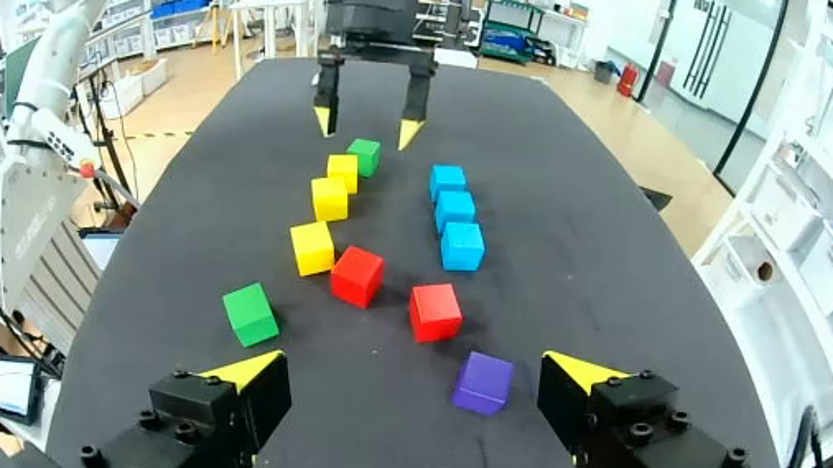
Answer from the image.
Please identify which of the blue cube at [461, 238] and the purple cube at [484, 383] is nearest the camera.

The purple cube is closer.

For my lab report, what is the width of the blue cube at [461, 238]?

Best guess: 3.4 cm.

